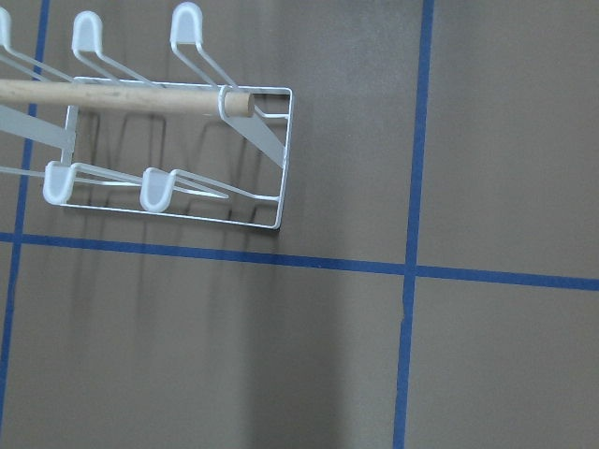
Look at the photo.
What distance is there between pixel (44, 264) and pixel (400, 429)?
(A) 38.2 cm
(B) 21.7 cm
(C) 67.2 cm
A

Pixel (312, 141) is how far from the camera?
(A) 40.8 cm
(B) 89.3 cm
A

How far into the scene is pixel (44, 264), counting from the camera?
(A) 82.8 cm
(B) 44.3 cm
B

